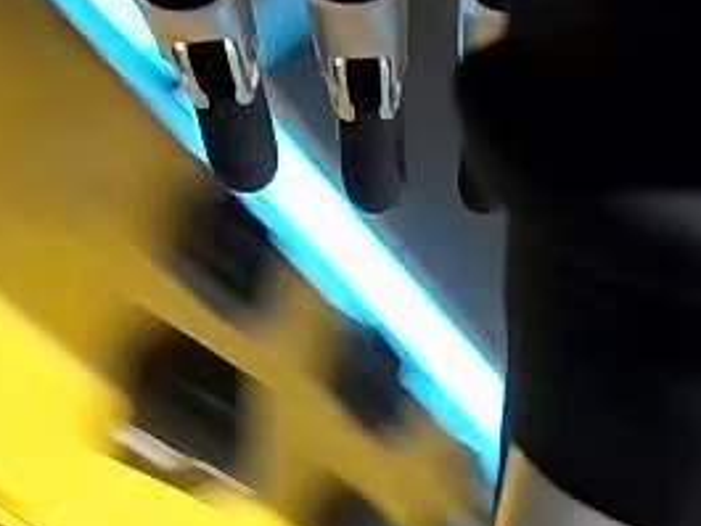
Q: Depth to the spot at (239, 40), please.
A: 6.3 inches
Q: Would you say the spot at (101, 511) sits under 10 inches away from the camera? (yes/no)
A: no
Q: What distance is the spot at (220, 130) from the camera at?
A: 7.2 inches
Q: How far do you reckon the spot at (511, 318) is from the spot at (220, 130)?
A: 4.8 inches
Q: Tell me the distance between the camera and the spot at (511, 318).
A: 2.8 inches
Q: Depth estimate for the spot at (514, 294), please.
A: 2.7 inches
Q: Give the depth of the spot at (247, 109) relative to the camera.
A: 7.0 inches
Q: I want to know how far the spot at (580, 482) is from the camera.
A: 2.7 inches
